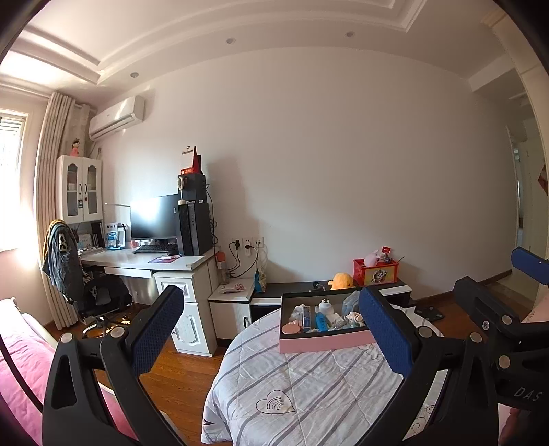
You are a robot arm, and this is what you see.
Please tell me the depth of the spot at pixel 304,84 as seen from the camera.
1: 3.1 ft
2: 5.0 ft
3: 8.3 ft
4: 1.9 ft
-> 2
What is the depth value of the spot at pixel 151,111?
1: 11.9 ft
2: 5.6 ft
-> 2
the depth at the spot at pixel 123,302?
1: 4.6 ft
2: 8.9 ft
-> 1
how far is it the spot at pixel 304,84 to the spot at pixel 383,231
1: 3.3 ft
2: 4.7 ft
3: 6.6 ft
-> 2
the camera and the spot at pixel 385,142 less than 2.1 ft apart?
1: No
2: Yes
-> 1
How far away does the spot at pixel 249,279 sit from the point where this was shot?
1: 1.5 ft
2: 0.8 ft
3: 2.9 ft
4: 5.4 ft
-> 4
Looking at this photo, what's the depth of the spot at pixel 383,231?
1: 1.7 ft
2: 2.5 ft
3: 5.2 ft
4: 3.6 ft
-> 3
